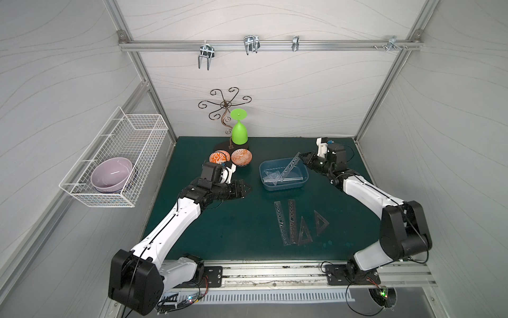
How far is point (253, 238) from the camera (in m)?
0.852
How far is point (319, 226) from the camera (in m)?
0.880
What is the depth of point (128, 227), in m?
0.827
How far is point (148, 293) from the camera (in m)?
0.395
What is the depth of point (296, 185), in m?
0.984
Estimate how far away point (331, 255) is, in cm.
81.8
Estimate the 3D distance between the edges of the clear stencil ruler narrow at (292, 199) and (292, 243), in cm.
20.6
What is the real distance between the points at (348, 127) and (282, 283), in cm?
94.6
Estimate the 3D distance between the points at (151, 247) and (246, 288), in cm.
47.0
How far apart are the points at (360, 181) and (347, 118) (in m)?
0.670
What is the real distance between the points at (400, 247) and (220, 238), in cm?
66.2
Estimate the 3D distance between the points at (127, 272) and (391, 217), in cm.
61.5
